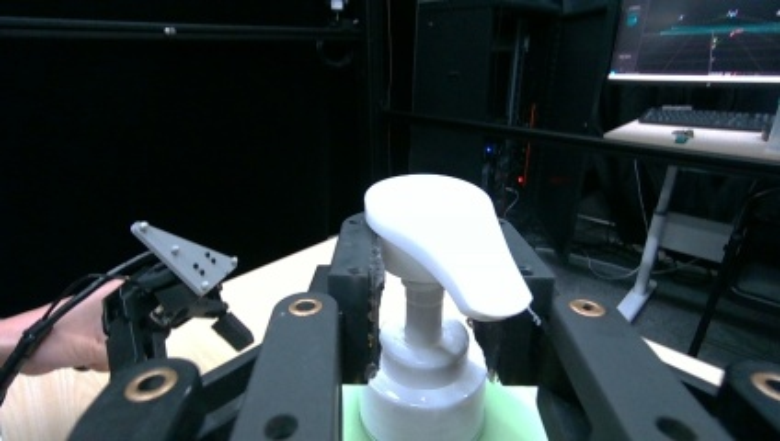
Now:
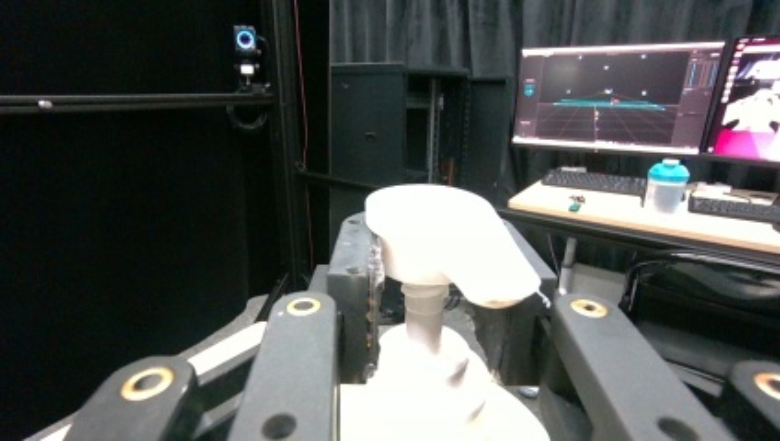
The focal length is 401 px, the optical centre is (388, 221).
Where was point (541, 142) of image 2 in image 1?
[642, 77]
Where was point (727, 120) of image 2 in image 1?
out of view
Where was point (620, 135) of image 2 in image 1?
[742, 64]
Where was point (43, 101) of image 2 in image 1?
[168, 28]
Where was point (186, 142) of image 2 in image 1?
[281, 76]
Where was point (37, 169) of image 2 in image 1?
[161, 93]
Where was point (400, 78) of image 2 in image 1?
[487, 12]
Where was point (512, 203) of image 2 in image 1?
[608, 136]
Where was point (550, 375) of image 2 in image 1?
on the gripper
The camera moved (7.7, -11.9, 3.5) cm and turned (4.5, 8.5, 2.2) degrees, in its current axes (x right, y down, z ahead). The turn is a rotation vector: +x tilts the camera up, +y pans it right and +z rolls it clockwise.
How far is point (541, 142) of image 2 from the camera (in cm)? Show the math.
In image 1: (642, 77)
Lens distortion: small
Without the rotation = (642, 77) rotated by (-4.5, -8.5, -2.2) degrees = (556, 113)
Parallax in y = 113 - 142 = -29 px
Pixels from centre = 113 - 221 = -108 px
Depth = (focal length * move down - pixels from centre * move ahead) / parallax = (401 * (-11.9) - (-108) * 3.5) / (-29) = (-4771.9 - (-378)) / (-29) = -4393.9 / (-29) = 151.5 cm
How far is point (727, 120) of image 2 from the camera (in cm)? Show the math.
In image 1: out of view, so can't triangulate
Depth by eye: about 123.3 cm
